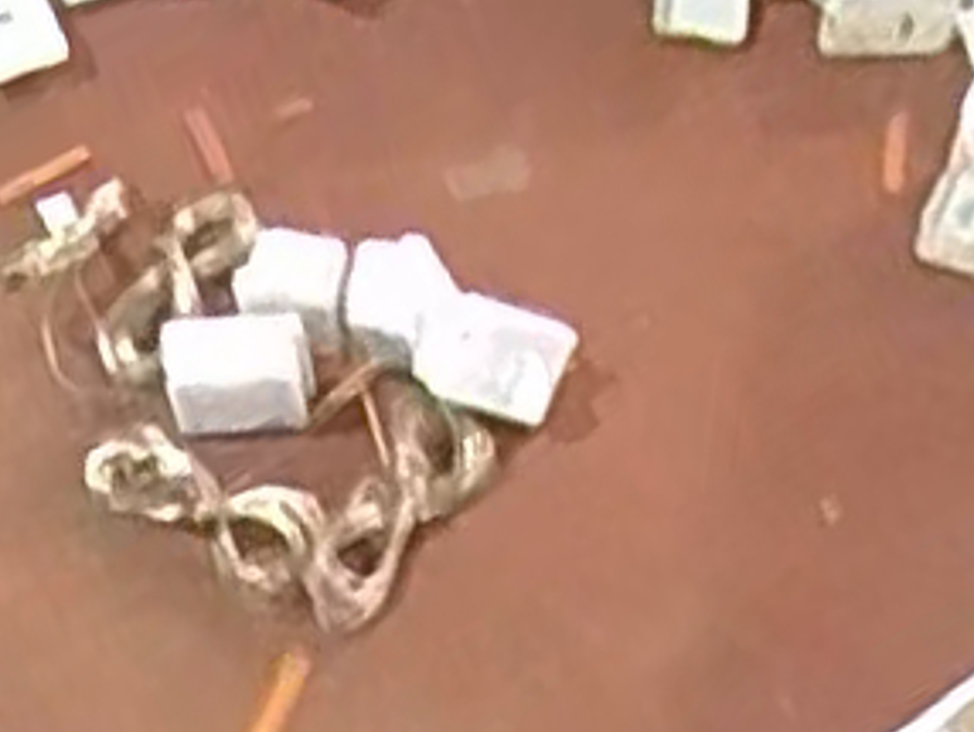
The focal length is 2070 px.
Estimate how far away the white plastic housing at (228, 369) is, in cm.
39.1
